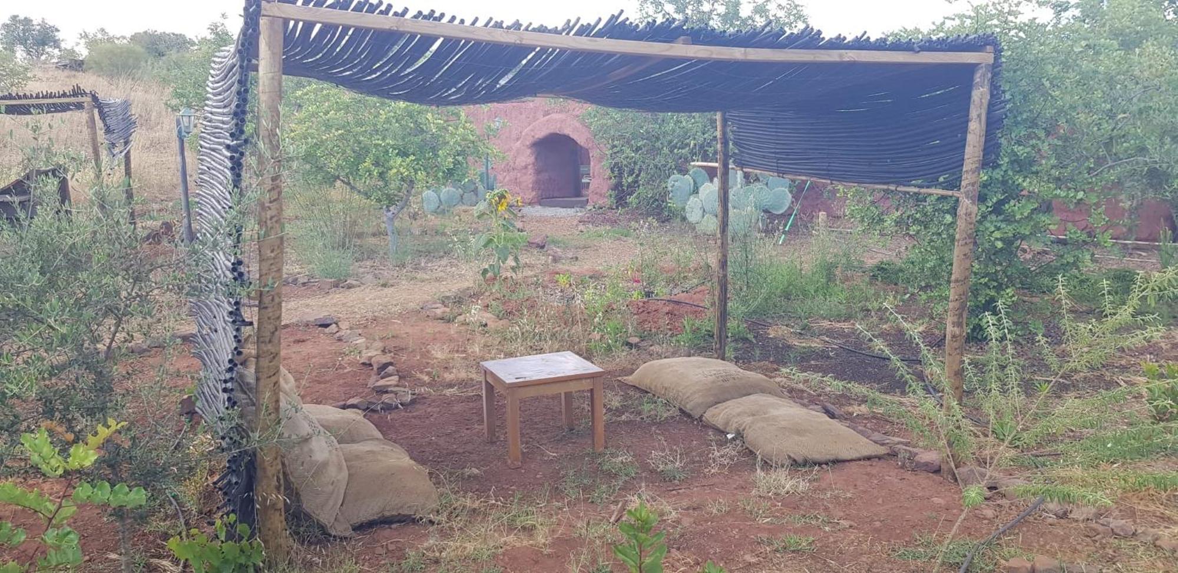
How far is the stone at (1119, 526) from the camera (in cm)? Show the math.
Edge pixels: (1096, 522), (1135, 526)
Real size ≈ 16.0 cm
Size in pixels = √((1135 - 1096)² + (526 - 522)²) = 39 px
Focal length ≈ 830 px
Depth = focal length · real size / size in pixels = 830 · 16.0 / 39 = 340.5 cm
